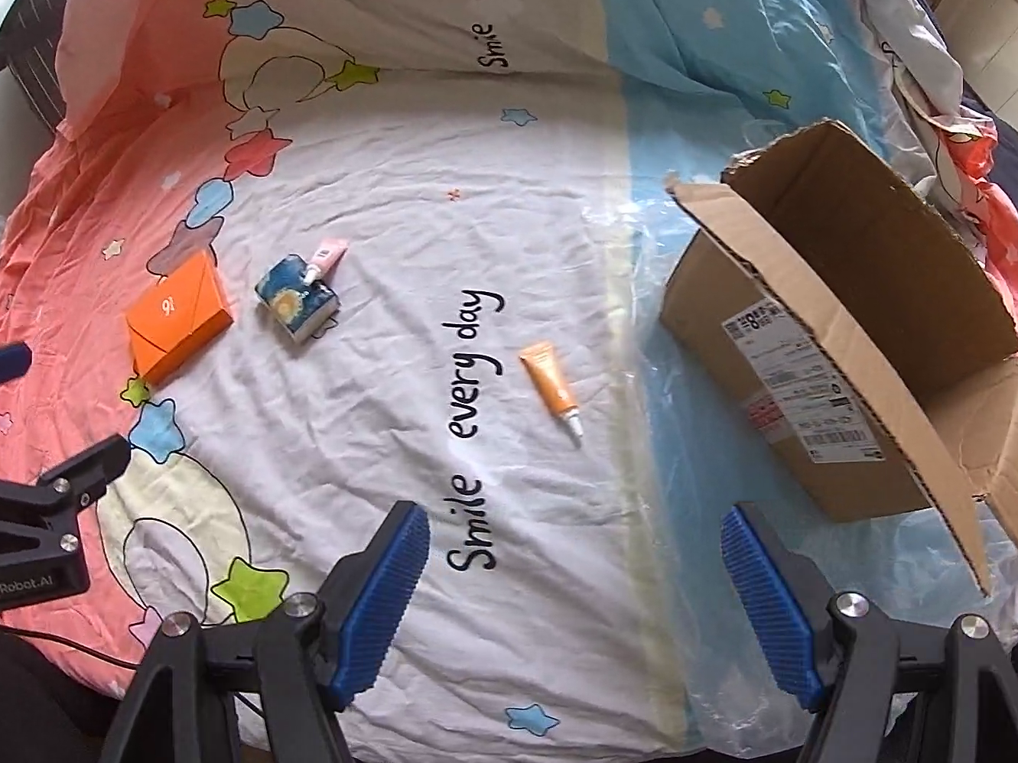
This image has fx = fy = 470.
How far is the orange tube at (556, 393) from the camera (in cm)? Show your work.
Actual span ≈ 7.8 cm
Edges: (532, 346), (580, 441)
Span in the image = √((580 − 532)² + (441 − 346)²) = 106 px
Depth = focal length × actual span / span in the image = 470 × 7.8 / 106 = 34.6 cm
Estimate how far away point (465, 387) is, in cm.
33.0
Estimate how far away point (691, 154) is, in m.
0.436
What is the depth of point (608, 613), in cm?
29.5
